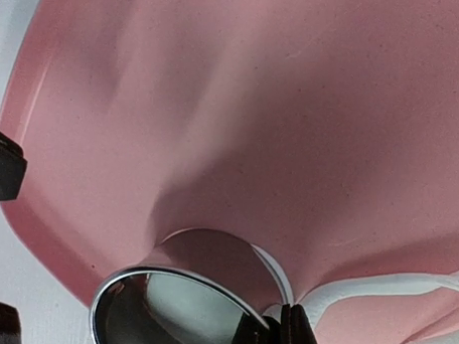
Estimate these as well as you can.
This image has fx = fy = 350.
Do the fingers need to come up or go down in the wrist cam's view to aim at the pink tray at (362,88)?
Up.
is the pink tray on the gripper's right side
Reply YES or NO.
YES.
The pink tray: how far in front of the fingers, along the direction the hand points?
About 3.3cm.
